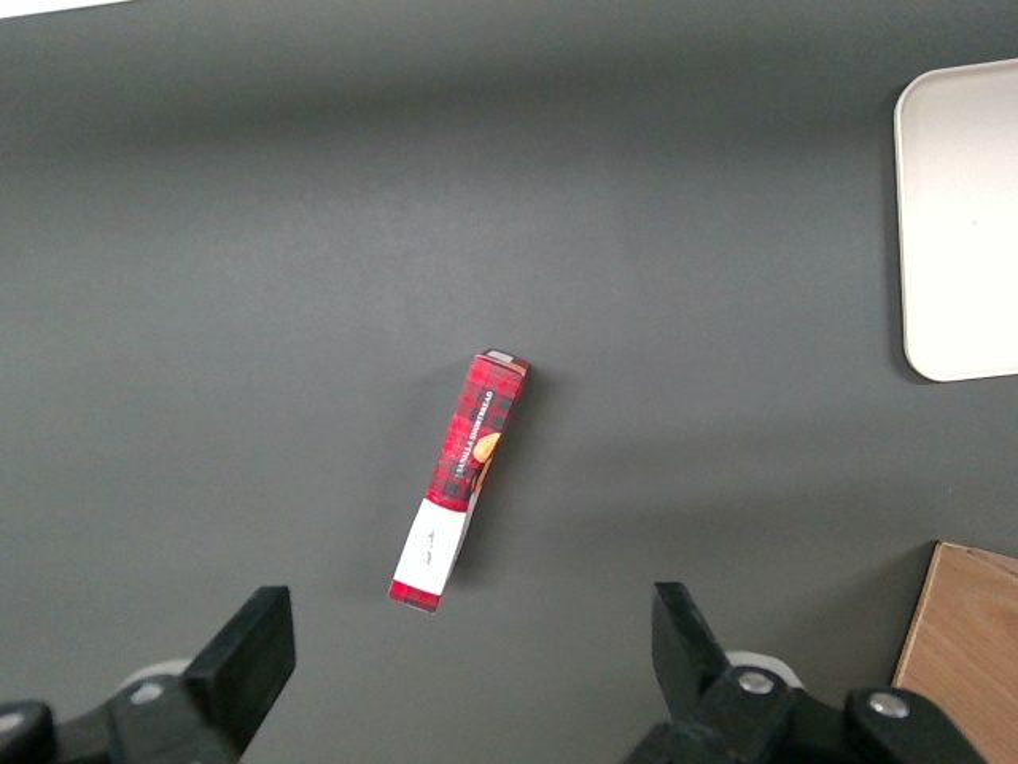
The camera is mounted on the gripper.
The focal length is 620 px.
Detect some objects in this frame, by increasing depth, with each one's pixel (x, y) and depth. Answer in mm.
red plaid box: [495, 379], 480 mm
white plastic tray: [956, 129], 521 mm

